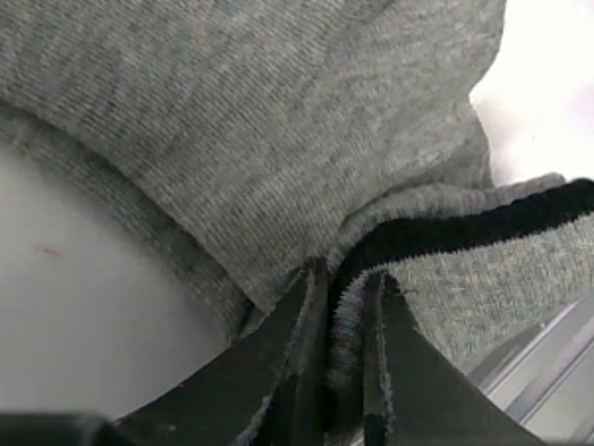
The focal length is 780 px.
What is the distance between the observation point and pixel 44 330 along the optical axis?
0.443ft

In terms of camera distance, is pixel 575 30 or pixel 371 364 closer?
pixel 371 364

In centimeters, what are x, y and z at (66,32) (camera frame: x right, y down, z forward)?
(-3.6, -3.0, 12.5)

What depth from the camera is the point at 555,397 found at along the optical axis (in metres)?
0.222

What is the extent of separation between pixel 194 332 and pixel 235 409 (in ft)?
0.231

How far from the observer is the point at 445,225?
154 millimetres

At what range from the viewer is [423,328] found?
6.00 inches

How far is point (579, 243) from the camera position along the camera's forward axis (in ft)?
0.490

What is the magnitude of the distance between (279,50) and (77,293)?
0.056 meters

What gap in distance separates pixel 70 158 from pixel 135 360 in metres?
0.039

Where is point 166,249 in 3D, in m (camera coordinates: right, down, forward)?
(-0.023, 0.005, 0.145)

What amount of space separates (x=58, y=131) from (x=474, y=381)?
0.124 metres

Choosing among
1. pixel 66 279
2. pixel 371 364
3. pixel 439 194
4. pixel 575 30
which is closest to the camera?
pixel 371 364

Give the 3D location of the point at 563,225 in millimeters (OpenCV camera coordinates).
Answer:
(53, 1, 151)

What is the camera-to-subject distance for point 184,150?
14.0cm

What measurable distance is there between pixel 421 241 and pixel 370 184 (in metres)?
0.016

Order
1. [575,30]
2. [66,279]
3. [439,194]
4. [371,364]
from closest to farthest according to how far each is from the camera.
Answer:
[371,364] < [66,279] < [439,194] < [575,30]

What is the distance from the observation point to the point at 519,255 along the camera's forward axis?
0.492 ft

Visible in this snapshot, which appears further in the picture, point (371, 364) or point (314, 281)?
point (314, 281)

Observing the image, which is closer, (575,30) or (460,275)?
(460,275)

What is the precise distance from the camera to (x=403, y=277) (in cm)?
14.9

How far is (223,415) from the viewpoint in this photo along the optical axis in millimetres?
82

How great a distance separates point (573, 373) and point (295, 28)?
14.2 centimetres
